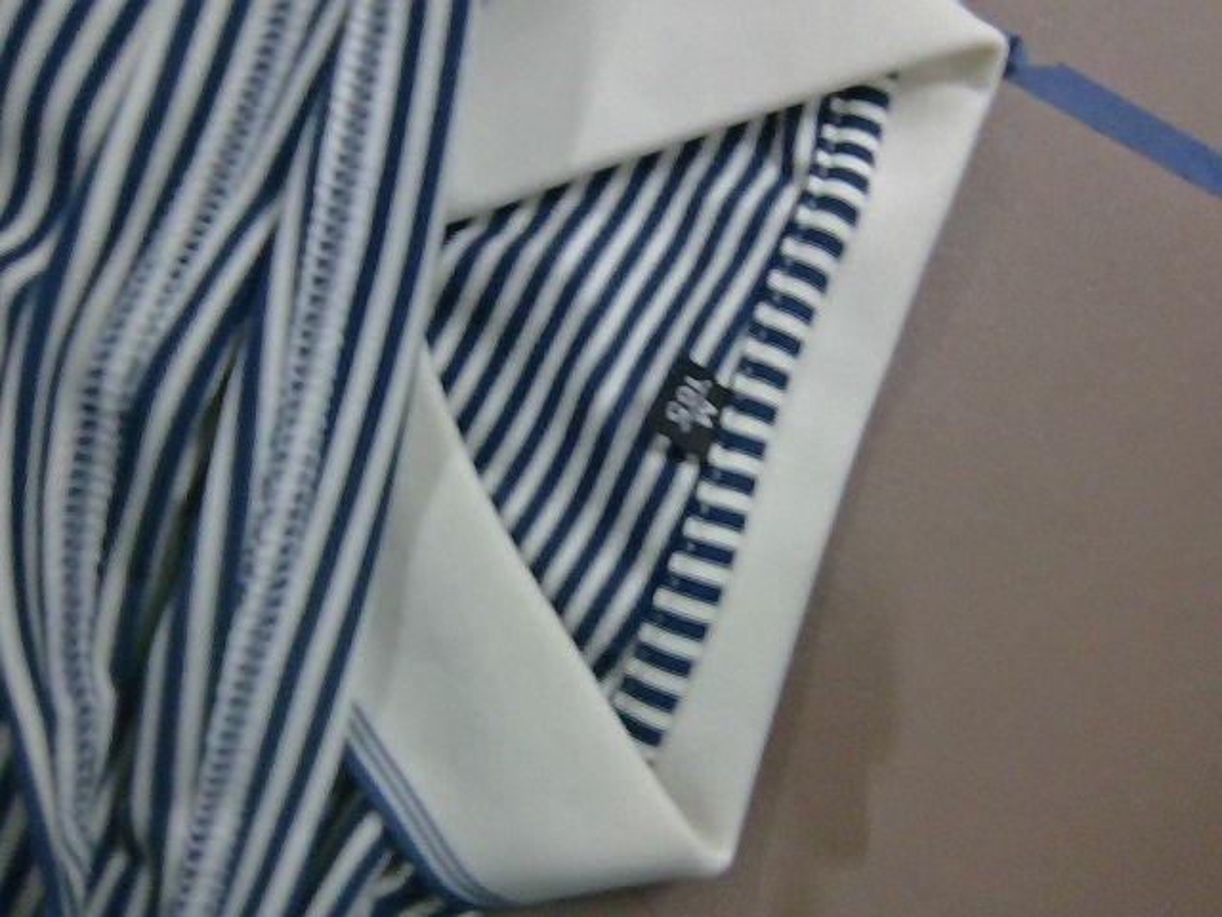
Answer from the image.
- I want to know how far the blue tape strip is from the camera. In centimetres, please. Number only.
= 18.8
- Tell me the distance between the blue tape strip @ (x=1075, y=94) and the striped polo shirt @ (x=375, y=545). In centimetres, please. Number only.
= 17.1
